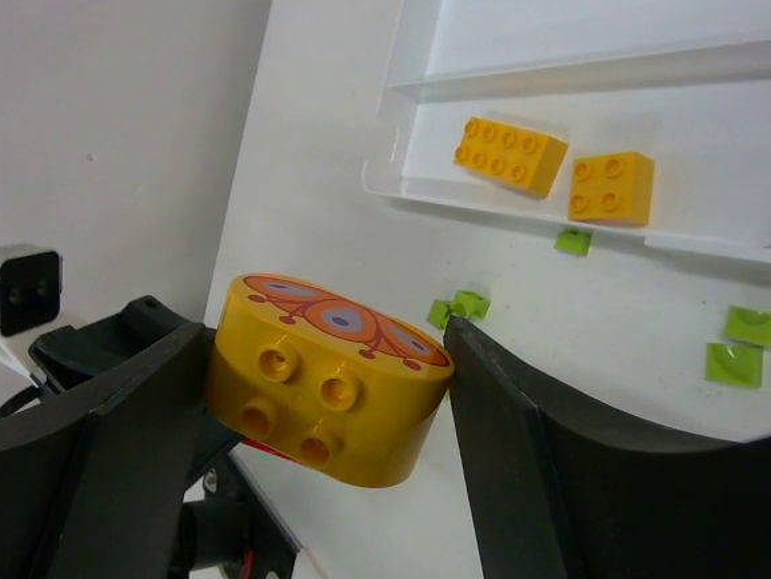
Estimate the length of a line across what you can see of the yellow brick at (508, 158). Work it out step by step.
Actual span ≈ 3.2 cm
Edge pixels: (499, 182), (520, 129)
Span in pixels = √((520 - 499)² + (182 - 129)²) = 57 px
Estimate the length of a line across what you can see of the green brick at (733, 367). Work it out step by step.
Actual span ≈ 1.5 cm
Edge pixels: (732, 384), (735, 346)
Span in pixels = √((735 - 732)² + (384 - 346)²) = 38 px
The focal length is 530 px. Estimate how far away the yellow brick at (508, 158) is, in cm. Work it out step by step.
Depth = focal length · actual span / span in pixels = 530 · 3.2 / 57 = 29.8 cm
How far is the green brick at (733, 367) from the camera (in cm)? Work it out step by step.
Depth = focal length · actual span / span in pixels = 530 · 1.5 / 38 = 20.9 cm
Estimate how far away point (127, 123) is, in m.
0.676
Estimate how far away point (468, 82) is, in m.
0.333
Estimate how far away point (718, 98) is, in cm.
23.1
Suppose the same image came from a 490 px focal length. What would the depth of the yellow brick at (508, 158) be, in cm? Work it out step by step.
Depth = focal length · actual span / span in pixels = 490 · 3.2 / 57 = 27.5 cm
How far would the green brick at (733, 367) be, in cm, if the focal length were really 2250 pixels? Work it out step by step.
Depth = focal length · actual span / span in pixels = 2250 · 1.5 / 38 = 88.8 cm
